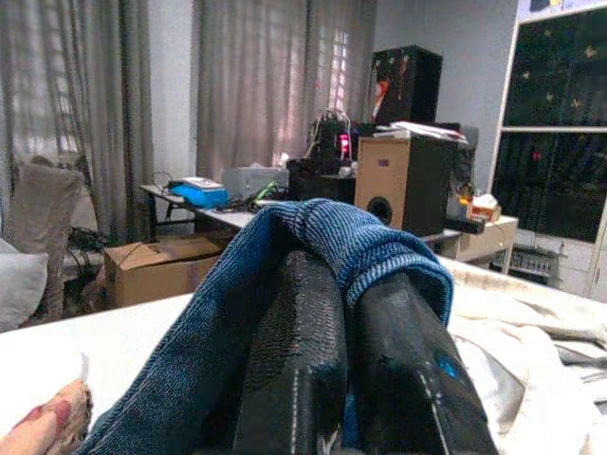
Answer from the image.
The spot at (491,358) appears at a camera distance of 18.5 in.
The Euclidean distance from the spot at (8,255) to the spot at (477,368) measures 49.5 in.
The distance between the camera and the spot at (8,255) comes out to 43.7 in.
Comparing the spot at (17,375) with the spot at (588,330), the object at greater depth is the spot at (588,330).
